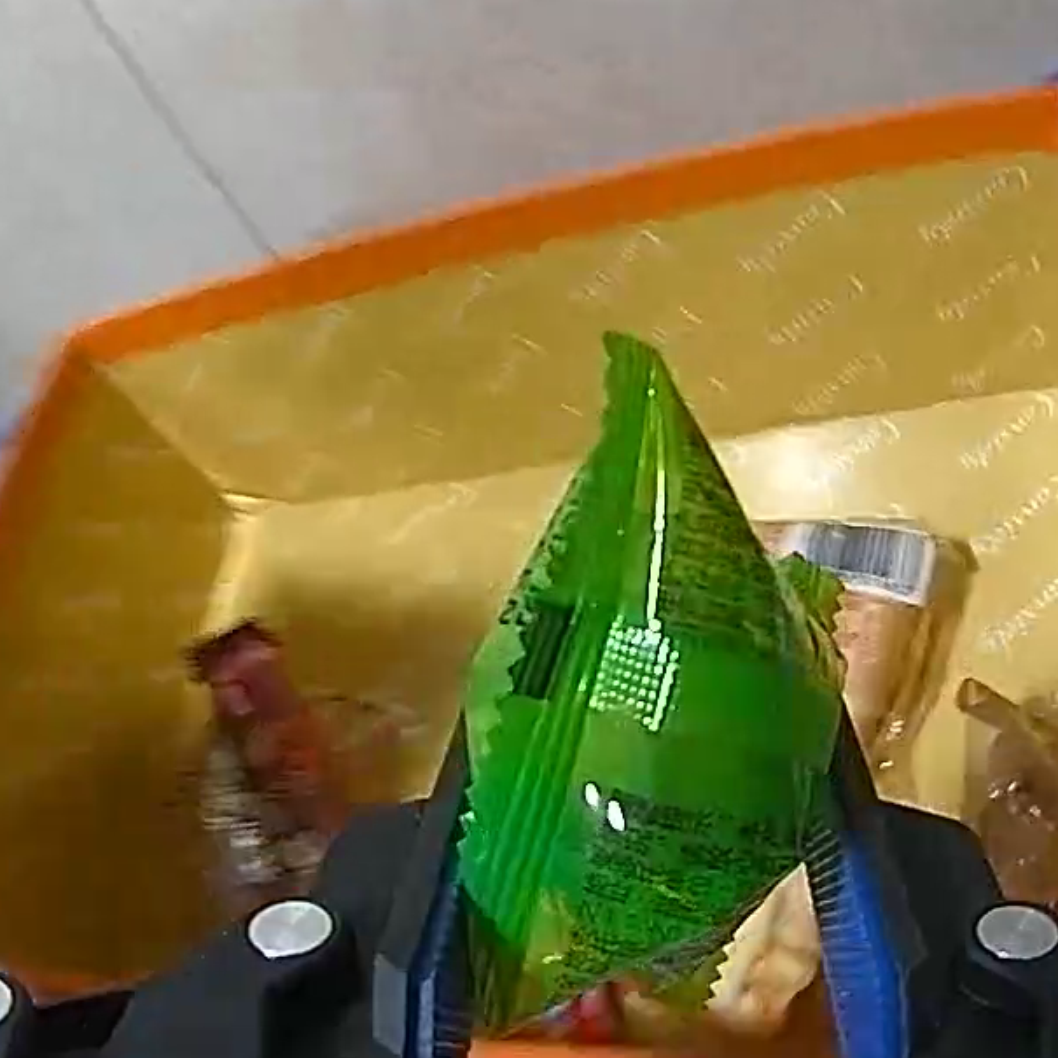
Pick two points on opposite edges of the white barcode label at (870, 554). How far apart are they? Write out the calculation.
Physical size ≈ 4.1 cm
Opposite edges: (781, 531), (932, 570)
Apparent size = √((932 − 781)² + (570 − 531)²) = 156 px
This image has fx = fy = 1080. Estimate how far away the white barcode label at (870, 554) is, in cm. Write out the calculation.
Depth = focal length × physical size ÷ apparent size = 1080 × 4.1 ÷ 156 = 28.4 cm
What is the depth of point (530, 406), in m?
0.354
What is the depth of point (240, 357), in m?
0.344
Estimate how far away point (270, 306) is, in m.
0.325
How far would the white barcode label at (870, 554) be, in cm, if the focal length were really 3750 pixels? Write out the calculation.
Depth = focal length × physical size ÷ apparent size = 3750 × 4.1 ÷ 156 = 98.6 cm
